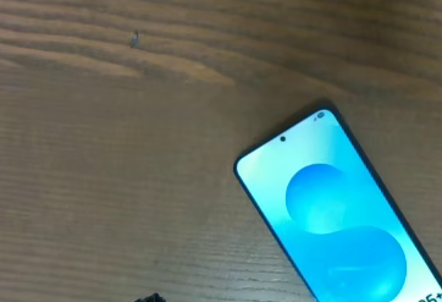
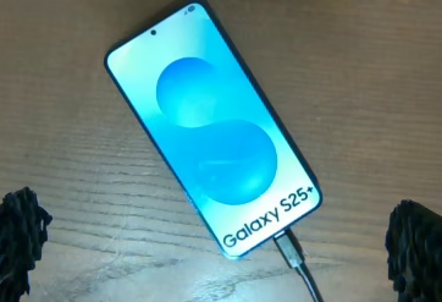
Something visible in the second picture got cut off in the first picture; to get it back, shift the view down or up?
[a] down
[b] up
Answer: [a] down
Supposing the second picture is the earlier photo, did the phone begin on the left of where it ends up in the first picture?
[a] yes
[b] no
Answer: [a] yes
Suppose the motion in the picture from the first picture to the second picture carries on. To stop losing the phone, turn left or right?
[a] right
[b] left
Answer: [b] left
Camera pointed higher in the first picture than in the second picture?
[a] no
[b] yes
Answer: [b] yes
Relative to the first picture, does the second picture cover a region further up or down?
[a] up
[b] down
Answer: [b] down
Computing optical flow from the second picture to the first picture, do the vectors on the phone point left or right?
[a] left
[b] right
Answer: [b] right
